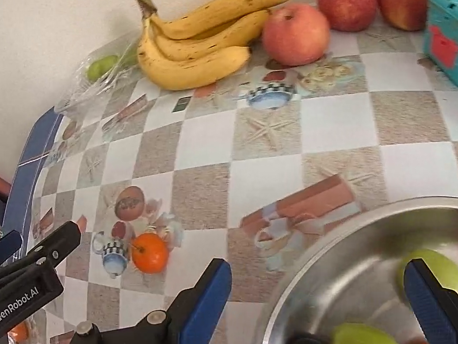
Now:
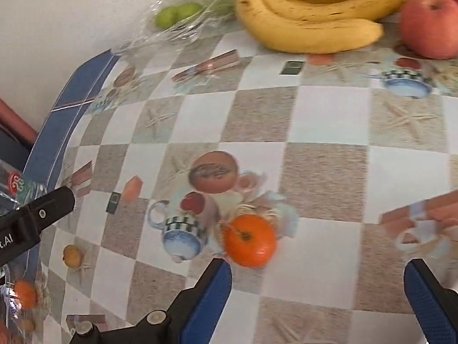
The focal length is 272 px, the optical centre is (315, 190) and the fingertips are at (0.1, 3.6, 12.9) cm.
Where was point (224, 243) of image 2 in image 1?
[132, 257]
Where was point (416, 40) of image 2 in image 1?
[276, 54]
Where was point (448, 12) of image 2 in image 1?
[297, 19]
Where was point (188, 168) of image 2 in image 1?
[114, 203]
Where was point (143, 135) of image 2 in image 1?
[84, 180]
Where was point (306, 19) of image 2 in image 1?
[191, 57]
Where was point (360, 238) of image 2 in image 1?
[226, 241]
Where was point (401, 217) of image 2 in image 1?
[257, 219]
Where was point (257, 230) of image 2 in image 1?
[149, 244]
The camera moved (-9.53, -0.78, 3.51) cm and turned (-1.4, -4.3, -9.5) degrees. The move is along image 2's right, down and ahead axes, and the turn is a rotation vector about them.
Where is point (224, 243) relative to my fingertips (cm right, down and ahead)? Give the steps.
Same point in image 1: (132, 257)
Lens distortion: too large to triangulate
Depth ≈ 17.6 cm
Right of the camera ≈ -6.2 cm
Down from the camera ≈ 3.6 cm
Offset = (right, down, depth) − fingertips = (-6.2, 3.6, 17.6) − (0.1, 3.6, 12.9) = (-6.3, 0.0, 4.7) cm
Between the fingers? no
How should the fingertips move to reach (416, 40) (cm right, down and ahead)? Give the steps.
Same point in image 1: (276, 54)
Lens distortion: too large to triangulate
Depth ≈ 21.9 cm
Right of the camera ≈ 9.7 cm
Down from the camera ≈ -14.4 cm
Offset = (right, down, depth) − fingertips = (9.7, -14.4, 21.9) − (0.1, 3.6, 12.9) = (9.6, -18.0, 9.0) cm
Between the fingers? no
